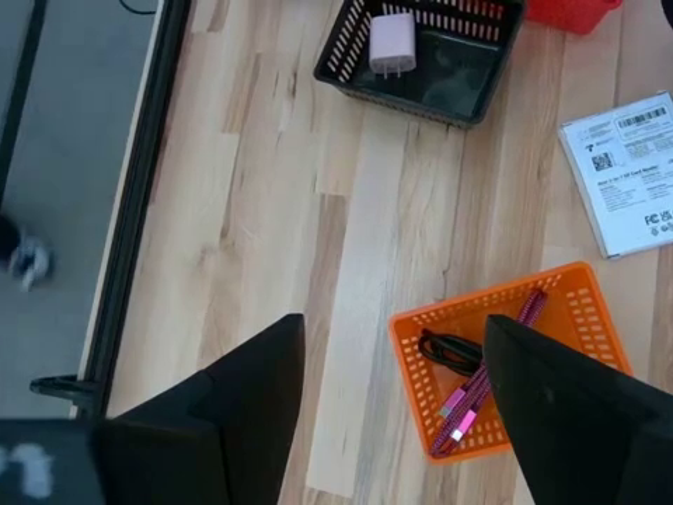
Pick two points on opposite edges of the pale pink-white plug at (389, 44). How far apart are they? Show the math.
Actual span ≈ 4.3 cm
Opposite edges: (369, 44), (415, 44)
Span in the image = 415 - 369 = 46 px
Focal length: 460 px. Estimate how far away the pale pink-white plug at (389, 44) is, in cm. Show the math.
Depth = focal length * actual span / span in the image = 460 * 4.3 / 46 = 43.0 cm
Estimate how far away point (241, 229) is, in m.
0.46
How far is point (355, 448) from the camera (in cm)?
40.3
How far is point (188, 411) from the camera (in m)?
0.06
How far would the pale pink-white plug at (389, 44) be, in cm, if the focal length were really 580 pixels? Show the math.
Depth = focal length * actual span / span in the image = 580 * 4.3 / 46 = 54.2 cm
